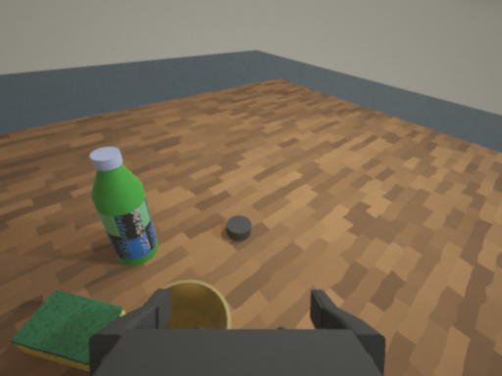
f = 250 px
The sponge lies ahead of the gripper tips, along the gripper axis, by 0.107 metres.
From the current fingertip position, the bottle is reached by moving 0.141 metres to the left, 0.038 metres up and 0.147 metres forward.
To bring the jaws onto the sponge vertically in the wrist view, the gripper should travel 0.084 metres down.
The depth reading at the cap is 0.405 metres.
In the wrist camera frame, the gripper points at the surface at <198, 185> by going up.
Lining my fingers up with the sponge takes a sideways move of 0.187 metres to the left.
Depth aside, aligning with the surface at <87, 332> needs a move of 0.162 metres to the left and 0.088 metres down.
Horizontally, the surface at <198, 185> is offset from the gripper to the left.
